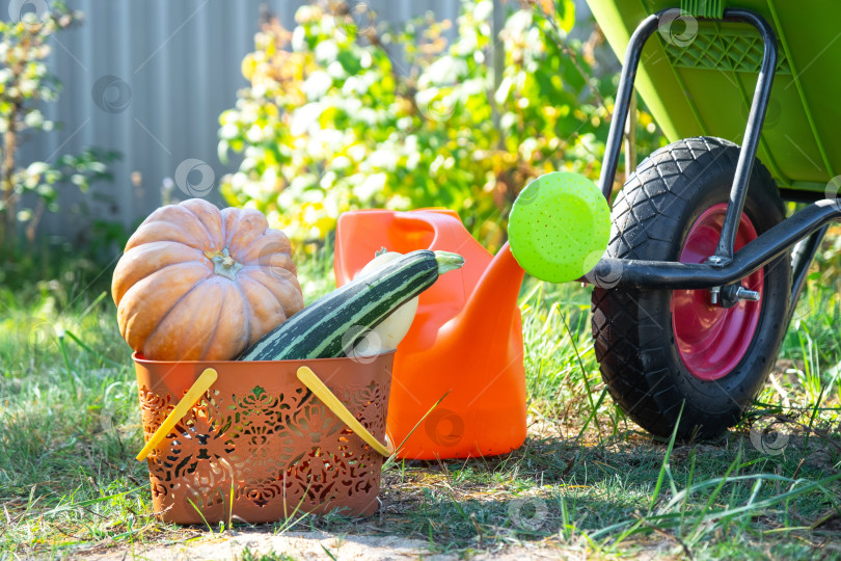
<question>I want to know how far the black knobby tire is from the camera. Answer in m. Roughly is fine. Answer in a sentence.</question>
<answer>The estimated depth of the black knobby tire from the camera is 1.6 m.</answer>
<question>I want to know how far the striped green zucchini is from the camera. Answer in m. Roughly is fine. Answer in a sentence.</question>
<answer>The estimated depth of the striped green zucchini from the camera is 1.5 m.</answer>
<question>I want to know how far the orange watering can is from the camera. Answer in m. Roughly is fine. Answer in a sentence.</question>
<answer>The estimated depth of the orange watering can from the camera is 1.6 m.</answer>
